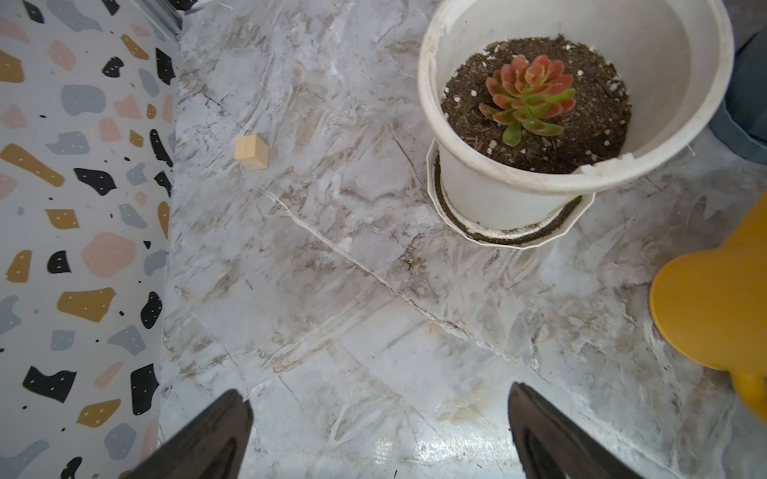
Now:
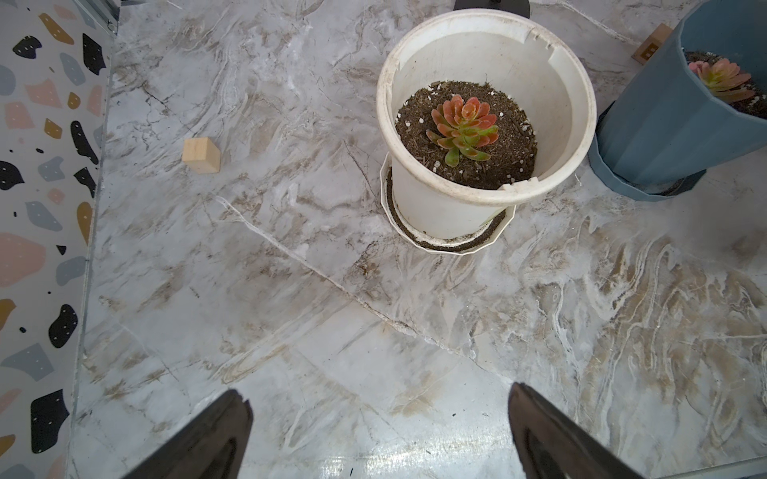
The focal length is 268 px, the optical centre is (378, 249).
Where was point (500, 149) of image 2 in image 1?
[577, 119]
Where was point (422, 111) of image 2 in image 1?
[475, 81]
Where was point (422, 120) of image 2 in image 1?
[475, 92]
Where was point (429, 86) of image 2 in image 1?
[484, 50]
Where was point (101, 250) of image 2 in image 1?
[175, 245]
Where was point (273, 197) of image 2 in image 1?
[317, 190]
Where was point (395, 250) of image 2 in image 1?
[443, 243]
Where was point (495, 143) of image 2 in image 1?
[571, 111]
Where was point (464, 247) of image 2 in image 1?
[526, 239]
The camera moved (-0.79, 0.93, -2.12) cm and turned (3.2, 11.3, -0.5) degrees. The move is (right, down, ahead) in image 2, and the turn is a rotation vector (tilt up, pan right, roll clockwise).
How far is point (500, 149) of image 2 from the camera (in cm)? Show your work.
Same point in image 1: (577, 119)
Lens distortion: small
Without the rotation = (577, 119) rotated by (-3.2, -11.3, 0.5) degrees = (502, 151)
Parallax in x = 502 - 500 = 2 px, too small to triangulate
Depth ≈ 25.2 cm
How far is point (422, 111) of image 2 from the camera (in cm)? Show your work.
Same point in image 1: (475, 81)
Lens distortion: small, but non-square pixels can throw off triangulation
Depth ≈ 25.9 cm
